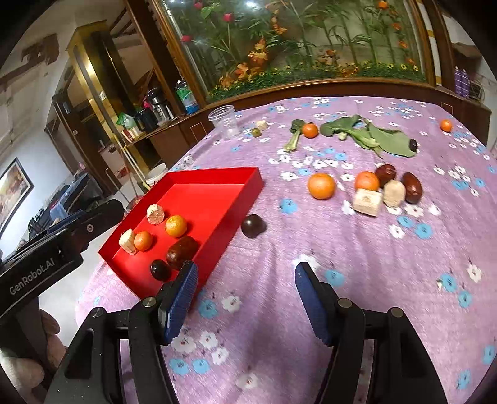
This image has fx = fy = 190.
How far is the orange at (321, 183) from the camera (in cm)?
23.2
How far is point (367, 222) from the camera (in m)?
0.184
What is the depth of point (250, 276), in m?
0.192
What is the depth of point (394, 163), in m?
0.228
